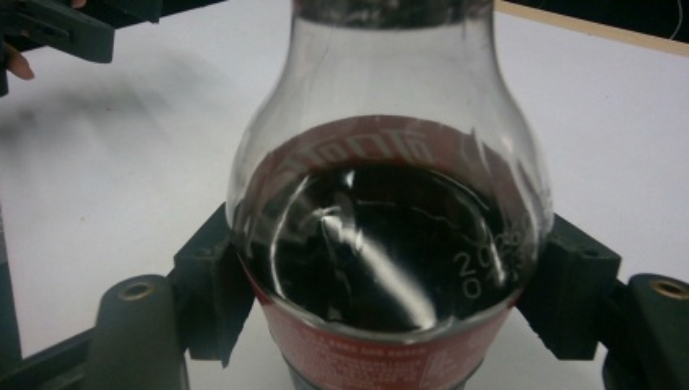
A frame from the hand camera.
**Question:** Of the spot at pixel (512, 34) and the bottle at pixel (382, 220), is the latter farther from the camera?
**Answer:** Nope.

